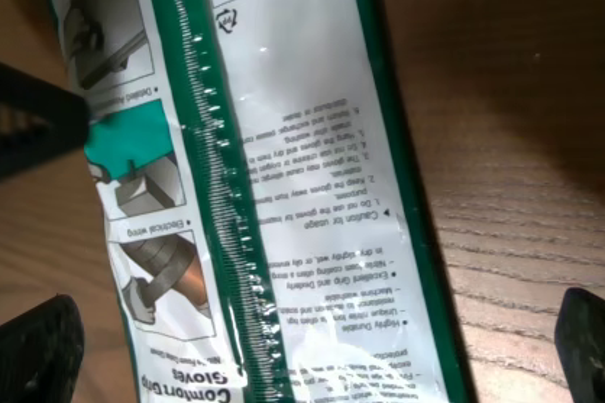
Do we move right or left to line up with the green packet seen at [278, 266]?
Pretty sure it's left.
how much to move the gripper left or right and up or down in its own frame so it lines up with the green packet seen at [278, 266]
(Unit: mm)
Shift 11 mm to the left and 23 mm down.
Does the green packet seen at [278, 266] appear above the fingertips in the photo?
Yes.
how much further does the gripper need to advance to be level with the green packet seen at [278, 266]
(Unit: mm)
54 mm from the fingertips.
